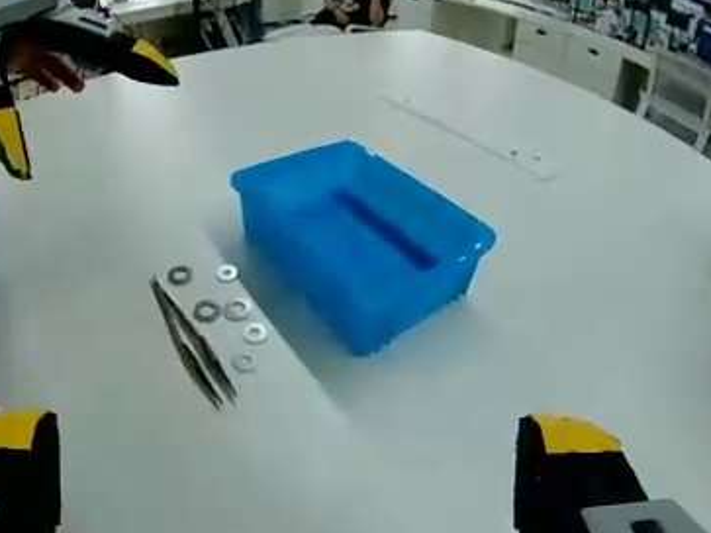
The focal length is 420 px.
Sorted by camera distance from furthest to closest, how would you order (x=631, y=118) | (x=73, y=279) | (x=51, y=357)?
(x=631, y=118), (x=73, y=279), (x=51, y=357)

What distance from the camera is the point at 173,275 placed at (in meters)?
0.286

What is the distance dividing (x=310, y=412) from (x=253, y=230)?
0.491ft

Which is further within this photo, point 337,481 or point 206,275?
point 206,275

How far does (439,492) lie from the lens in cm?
19.1

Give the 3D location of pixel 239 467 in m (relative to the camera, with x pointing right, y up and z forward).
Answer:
(-0.056, -0.105, 0.190)

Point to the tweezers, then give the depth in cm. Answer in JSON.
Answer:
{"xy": [192, 341], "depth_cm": 24.5}

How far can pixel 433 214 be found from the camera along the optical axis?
30.7 cm

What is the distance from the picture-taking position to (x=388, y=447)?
20.9cm

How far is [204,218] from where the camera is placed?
0.340 metres

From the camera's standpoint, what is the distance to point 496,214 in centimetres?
38.8

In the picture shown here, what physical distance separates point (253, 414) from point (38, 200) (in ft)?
1.099

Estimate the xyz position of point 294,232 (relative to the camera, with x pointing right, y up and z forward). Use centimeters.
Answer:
(-3.8, 2.1, 25.5)

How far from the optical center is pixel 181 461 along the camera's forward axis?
0.186 metres

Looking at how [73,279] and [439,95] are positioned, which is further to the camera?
[439,95]

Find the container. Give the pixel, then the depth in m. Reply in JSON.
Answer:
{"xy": [363, 238], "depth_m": 0.337}

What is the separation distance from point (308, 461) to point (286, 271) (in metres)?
0.138

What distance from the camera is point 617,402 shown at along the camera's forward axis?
23.5cm

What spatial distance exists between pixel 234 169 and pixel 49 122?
0.381m
